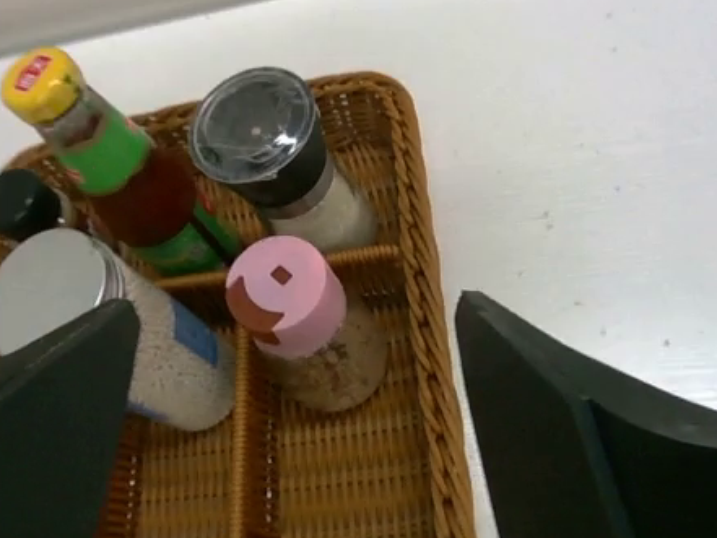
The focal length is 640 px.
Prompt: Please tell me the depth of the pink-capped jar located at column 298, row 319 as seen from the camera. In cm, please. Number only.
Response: 26.9

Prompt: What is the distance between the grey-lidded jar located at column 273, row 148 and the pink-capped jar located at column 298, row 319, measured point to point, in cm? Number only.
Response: 7.5

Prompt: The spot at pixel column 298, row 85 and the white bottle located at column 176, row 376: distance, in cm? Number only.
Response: 15.1

